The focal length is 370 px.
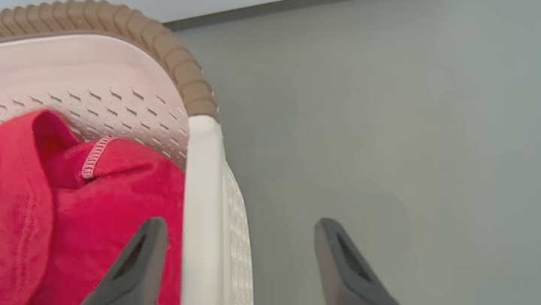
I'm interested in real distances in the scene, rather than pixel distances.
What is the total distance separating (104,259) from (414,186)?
0.635 ft

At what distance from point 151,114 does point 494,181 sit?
22.5 cm

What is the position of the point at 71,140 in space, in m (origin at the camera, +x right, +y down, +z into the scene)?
(-0.100, -0.006, 0.176)

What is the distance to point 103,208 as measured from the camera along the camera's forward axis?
164mm

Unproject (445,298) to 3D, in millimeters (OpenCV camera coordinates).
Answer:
(111, 93, 241)

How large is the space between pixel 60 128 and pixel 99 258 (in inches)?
2.61

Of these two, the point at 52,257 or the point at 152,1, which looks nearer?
the point at 52,257

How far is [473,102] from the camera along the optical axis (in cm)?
26.0

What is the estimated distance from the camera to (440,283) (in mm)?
243

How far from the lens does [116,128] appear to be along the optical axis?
17.8 cm

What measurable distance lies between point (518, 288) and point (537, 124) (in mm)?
109

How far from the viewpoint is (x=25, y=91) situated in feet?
0.529

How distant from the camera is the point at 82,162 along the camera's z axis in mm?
170

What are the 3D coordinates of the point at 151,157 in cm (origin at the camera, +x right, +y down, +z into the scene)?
(-5.7, 0.3, 17.1)

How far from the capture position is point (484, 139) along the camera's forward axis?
26.1cm

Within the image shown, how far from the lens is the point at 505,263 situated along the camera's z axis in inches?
9.65

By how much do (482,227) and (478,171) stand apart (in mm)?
37

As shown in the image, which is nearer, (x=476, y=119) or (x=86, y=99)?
(x=86, y=99)

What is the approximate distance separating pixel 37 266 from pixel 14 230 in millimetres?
22

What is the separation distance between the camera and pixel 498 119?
0.263 meters
